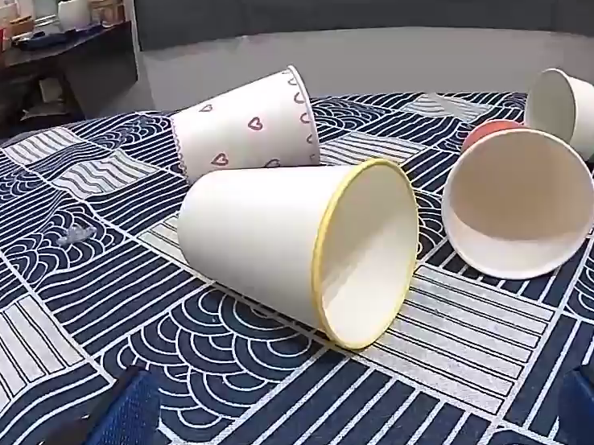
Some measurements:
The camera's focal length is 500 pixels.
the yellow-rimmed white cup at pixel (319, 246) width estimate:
6.0cm.
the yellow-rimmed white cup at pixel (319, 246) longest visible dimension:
10.4cm.
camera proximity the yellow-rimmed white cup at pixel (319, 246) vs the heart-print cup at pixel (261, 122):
The yellow-rimmed white cup.
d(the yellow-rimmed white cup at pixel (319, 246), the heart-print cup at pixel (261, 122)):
17.1cm.
